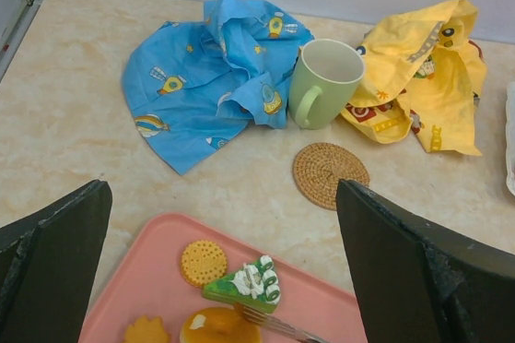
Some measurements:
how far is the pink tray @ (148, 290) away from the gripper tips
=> The Euclidean distance from the gripper fingertips to the pink tray is 27.9 centimeters.
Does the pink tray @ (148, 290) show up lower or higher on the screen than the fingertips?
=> The pink tray @ (148, 290) is lower in the image.
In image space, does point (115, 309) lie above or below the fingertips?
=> In the shot, point (115, 309) is below the fingertips.
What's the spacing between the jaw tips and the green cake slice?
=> The Euclidean distance from the gripper fingertips to the green cake slice is 24.9 centimeters.
